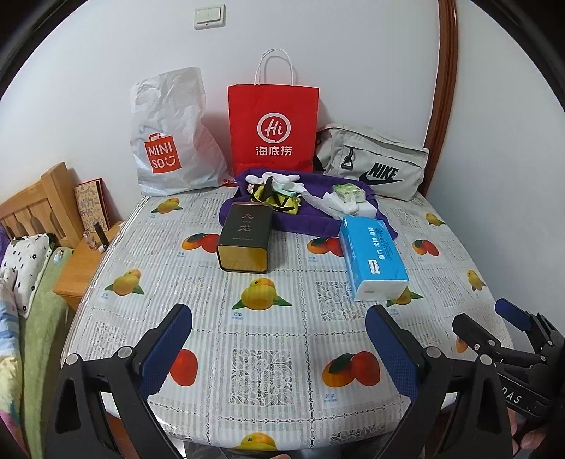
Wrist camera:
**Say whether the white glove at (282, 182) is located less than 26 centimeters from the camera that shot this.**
No

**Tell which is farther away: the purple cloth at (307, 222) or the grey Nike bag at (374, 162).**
The grey Nike bag

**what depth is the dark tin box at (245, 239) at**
32.7 centimeters

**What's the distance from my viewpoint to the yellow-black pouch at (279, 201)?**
48.2 centimeters

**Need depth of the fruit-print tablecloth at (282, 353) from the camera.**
26.1 centimeters

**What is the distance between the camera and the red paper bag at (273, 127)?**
49.6 centimeters

